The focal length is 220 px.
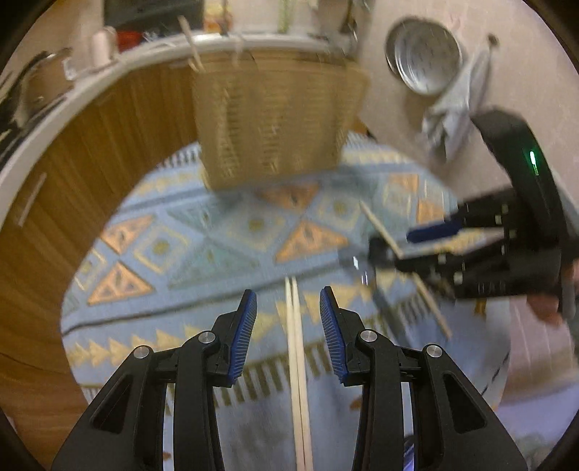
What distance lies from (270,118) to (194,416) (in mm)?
222

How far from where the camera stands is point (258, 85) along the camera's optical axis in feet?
0.514

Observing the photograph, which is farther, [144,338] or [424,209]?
[424,209]

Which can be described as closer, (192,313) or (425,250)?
(192,313)

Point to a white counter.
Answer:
(68,105)

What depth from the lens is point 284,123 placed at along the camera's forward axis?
203 millimetres

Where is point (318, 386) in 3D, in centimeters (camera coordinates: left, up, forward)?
(-2.4, -11.9, 15.2)

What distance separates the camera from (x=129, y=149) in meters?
0.711

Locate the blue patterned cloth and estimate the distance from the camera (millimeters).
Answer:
(203, 246), 206 millimeters

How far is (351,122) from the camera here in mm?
238

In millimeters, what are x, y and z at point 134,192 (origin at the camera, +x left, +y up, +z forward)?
(196, 60, 228)

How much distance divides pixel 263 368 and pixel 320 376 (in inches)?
1.85

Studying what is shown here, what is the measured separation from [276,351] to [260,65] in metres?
0.234

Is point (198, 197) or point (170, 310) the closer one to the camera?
point (170, 310)

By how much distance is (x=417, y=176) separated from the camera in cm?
33.9

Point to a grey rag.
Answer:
(452, 108)

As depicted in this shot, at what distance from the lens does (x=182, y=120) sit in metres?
0.869

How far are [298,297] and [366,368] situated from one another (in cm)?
13.4

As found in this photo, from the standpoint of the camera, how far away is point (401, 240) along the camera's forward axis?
0.817ft

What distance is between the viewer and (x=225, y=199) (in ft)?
0.794

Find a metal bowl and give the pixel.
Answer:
(423, 54)

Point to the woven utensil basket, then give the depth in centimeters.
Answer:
[274, 112], 18.7 centimeters
